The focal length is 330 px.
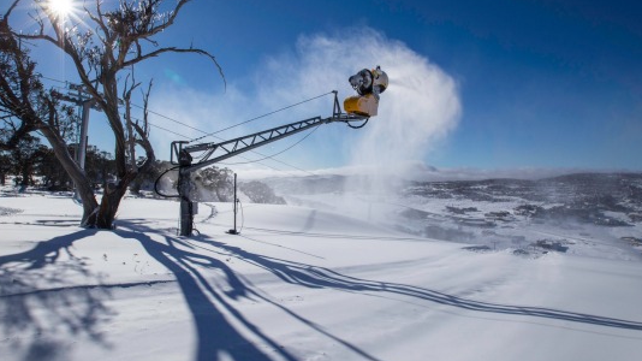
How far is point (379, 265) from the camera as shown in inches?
294

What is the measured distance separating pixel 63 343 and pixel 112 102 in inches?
414

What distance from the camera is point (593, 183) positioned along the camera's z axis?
201 feet

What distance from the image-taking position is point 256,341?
3.04 metres

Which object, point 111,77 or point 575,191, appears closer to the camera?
point 111,77

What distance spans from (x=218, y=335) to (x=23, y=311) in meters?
1.90

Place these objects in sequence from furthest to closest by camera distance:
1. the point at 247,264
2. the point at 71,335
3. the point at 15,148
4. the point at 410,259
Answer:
the point at 15,148 → the point at 410,259 → the point at 247,264 → the point at 71,335

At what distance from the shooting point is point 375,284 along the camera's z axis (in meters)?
5.69

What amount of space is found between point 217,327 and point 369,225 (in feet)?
60.8

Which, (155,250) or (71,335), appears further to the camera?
(155,250)

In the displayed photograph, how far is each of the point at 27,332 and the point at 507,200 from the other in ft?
219

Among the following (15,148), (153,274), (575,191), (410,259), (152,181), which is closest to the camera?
(153,274)

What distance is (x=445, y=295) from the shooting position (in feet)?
17.4

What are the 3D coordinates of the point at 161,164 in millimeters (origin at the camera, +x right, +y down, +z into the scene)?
(-19705, -2009, 41661)

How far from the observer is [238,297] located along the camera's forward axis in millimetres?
4337

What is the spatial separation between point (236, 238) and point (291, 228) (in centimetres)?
719

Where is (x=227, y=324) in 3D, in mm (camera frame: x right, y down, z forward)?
(-940, 1457, 3399)

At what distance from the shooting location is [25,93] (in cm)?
1039

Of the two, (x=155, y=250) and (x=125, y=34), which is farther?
(x=125, y=34)

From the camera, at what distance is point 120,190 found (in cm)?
1158

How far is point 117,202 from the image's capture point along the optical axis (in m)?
11.6

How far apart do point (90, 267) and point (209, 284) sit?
1.77m

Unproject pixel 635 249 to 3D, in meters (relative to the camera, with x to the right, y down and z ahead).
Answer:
(25.71, 5.66, 26.33)
